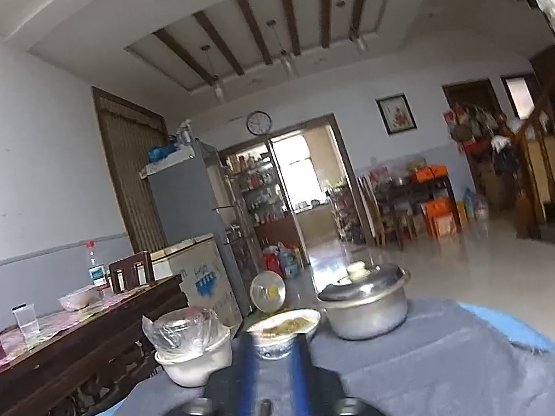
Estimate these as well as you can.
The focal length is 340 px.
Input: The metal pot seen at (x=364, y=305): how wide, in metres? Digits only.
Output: 0.192
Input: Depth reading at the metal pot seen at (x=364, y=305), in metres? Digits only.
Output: 0.633
